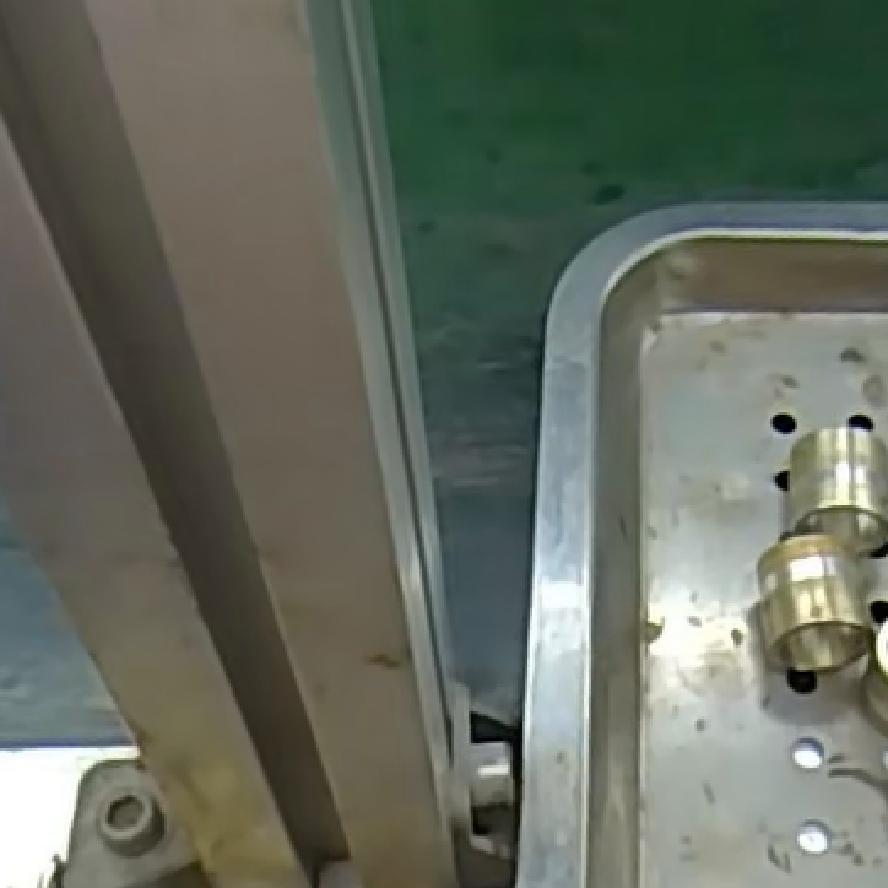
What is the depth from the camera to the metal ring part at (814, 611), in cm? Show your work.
Edge pixels: (814, 533), (814, 672)
Real span parallel to the image plane ≈ 2.7 cm
Span in the image = 672 - 533 = 139 px
Focal length ≈ 1420 px
Distance from the camera = focal length × real span / span in the image = 1420 × 2.7 / 139 = 27.6 cm
